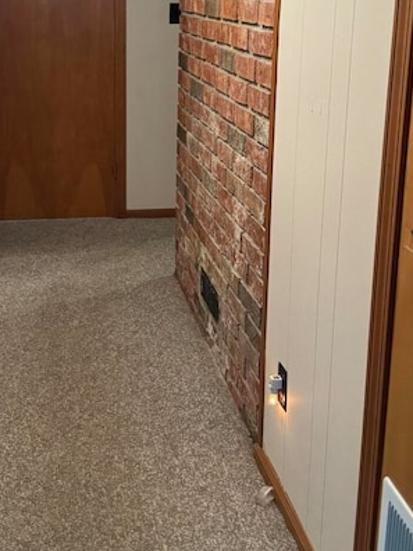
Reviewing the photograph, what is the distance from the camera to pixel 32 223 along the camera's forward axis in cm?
481

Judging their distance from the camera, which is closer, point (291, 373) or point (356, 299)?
point (356, 299)

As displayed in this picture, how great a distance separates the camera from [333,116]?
5.76 ft

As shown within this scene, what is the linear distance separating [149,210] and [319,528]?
10.6 feet

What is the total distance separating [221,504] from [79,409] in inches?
26.6

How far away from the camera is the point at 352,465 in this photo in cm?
176

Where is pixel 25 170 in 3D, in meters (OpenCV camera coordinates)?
(-1.12, -0.65, 4.75)

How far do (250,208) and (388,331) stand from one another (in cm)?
107

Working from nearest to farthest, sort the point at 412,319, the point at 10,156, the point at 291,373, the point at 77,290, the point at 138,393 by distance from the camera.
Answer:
the point at 412,319 < the point at 291,373 < the point at 138,393 < the point at 77,290 < the point at 10,156

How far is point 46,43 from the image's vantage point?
4.51 metres

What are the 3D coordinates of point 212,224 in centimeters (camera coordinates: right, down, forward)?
(2, -20, 311)

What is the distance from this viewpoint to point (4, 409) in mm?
2721

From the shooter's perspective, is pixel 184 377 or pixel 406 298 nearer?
pixel 406 298

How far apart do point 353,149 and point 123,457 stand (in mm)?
1307

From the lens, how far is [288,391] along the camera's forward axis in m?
2.19

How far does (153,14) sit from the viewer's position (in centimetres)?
458

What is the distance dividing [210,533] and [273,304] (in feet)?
2.11

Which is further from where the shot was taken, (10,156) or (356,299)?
(10,156)

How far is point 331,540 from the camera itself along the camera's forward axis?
191cm

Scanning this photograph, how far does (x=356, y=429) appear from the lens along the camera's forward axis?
5.66 ft

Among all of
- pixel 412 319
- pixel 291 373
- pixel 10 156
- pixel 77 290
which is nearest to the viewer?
pixel 412 319

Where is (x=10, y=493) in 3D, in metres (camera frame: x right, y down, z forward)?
(-0.57, 0.62, 2.30)

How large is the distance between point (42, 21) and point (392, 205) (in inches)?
140
